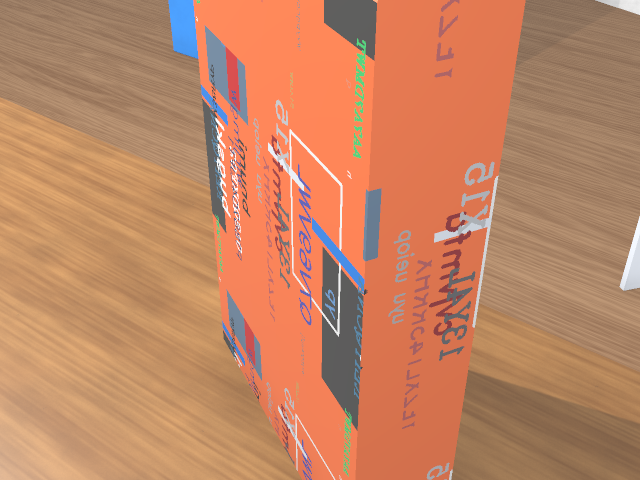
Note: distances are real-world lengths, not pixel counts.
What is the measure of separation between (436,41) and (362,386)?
147 mm

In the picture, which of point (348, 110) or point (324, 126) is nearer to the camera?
point (348, 110)

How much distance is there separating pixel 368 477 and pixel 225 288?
0.175 m

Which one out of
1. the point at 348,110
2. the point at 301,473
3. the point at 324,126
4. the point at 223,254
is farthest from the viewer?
the point at 223,254

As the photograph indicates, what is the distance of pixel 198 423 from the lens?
1.592ft

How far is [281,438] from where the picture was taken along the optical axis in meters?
0.470

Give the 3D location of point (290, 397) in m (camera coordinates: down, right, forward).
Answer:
(0.084, -0.016, 0.430)

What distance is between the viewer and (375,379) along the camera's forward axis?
333 millimetres

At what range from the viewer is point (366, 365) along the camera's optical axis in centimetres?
32.6

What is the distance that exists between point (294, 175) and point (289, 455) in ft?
0.645

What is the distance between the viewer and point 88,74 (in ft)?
8.203

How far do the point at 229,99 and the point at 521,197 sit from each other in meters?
1.628

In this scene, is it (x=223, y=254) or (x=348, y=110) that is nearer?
(x=348, y=110)

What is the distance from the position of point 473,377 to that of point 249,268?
174 mm

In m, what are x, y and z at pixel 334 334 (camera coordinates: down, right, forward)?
(0.040, 0.006, 0.343)

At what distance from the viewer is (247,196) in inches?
16.09

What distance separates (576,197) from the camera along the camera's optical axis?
6.349 ft

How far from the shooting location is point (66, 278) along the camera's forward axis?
0.599 m

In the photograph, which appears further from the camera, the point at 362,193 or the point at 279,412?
the point at 279,412

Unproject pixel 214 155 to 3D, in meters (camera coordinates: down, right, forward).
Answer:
(-0.047, -0.059, 0.447)

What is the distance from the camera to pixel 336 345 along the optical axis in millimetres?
344

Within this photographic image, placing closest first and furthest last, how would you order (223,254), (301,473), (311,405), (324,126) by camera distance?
(324,126), (311,405), (301,473), (223,254)

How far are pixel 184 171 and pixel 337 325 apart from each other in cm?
173.9
